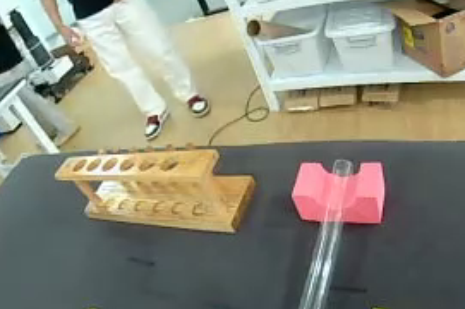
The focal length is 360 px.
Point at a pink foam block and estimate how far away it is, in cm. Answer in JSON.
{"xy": [364, 187], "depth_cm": 30.3}
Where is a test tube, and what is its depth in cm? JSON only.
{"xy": [311, 308], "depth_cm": 27.3}
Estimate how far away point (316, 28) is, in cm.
150.4
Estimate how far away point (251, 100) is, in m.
2.017
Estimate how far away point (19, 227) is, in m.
0.539
